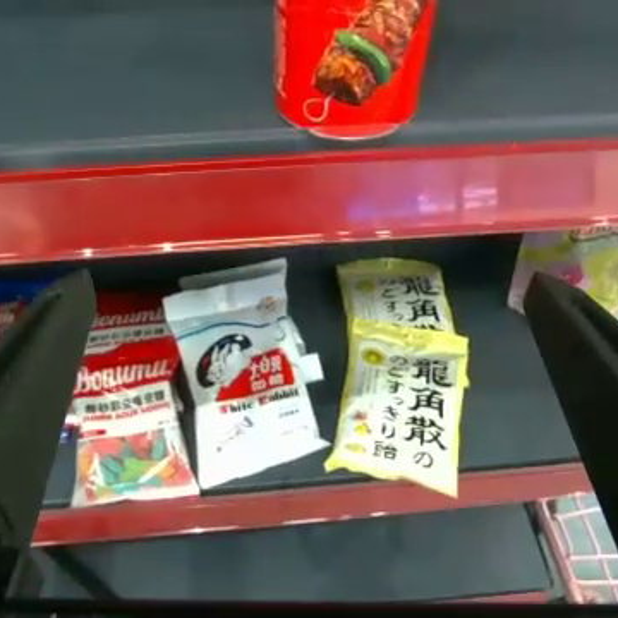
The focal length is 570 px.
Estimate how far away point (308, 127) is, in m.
0.247
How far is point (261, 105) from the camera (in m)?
0.267
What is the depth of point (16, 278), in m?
0.702
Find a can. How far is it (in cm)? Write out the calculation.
Pixel: (352, 43)
Endpoints: (275, 69), (423, 69)
Span in pixels = 423 - 275 = 148 px
Actual span ≈ 6.1 cm
Distance = focal length × actual span / span in pixels = 570 × 6.1 / 148 = 23.5 cm
